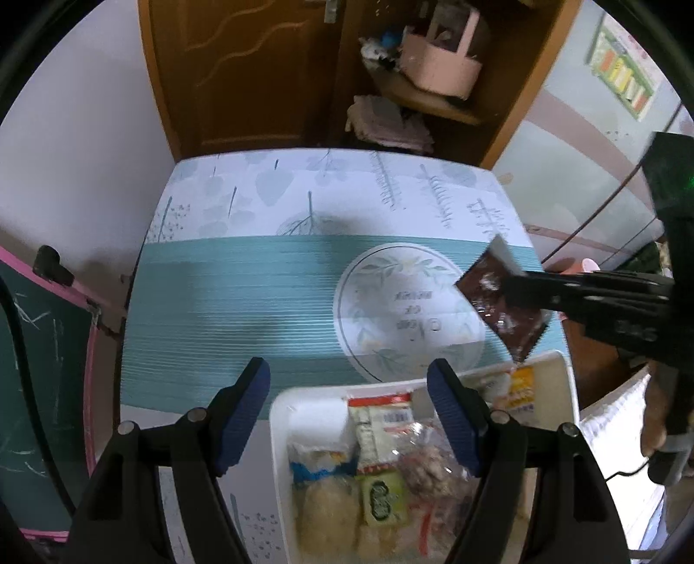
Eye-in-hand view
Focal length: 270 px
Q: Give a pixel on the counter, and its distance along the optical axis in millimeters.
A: [242, 304], 296mm
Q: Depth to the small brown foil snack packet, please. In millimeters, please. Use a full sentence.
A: The distance from the camera to the small brown foil snack packet is 159mm.
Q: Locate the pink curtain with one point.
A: I don't see any pink curtain in this image.
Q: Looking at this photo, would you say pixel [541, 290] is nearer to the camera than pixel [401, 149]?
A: yes
